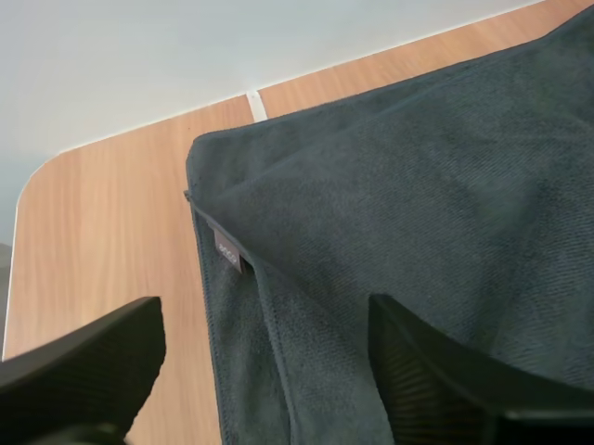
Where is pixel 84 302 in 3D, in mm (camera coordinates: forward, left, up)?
(256, 156, -59)

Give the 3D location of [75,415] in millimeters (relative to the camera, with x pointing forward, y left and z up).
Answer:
(76, 48, -42)

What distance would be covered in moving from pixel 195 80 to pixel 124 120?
7.3 centimetres

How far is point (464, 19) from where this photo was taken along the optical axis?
308 millimetres

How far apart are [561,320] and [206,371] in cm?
20.2

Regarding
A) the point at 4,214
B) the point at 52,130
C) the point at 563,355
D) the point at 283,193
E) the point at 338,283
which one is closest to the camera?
the point at 563,355

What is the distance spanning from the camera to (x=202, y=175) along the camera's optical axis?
0.276m

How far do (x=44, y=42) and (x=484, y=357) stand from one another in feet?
0.963

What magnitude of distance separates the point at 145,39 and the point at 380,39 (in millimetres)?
185

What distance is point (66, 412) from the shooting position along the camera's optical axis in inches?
2.89

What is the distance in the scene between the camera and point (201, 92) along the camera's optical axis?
301 mm

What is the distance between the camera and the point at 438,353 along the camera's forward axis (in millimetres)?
72

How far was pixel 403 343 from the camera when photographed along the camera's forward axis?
8.1cm

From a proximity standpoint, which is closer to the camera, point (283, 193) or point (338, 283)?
point (338, 283)

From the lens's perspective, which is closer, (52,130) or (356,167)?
(356,167)

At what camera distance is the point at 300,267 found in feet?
0.781

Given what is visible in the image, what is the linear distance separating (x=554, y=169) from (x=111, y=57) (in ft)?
1.020

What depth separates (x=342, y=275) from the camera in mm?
232

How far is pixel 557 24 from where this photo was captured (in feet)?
0.982

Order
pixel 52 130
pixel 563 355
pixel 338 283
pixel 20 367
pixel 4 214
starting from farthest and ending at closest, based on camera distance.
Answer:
pixel 4 214
pixel 52 130
pixel 338 283
pixel 563 355
pixel 20 367

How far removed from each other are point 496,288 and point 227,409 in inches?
6.95

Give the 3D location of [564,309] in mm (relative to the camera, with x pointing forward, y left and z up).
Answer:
(181, -133, -45)
